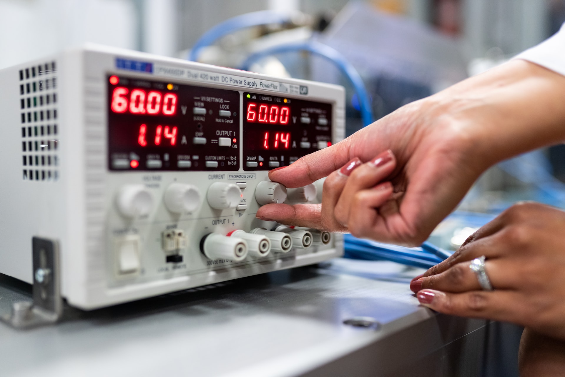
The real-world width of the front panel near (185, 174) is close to 183 millimetres.
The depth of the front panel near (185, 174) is 365 millimetres.
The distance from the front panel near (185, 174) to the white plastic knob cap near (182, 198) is 22 millimetres.
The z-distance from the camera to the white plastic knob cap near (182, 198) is 348 millimetres.
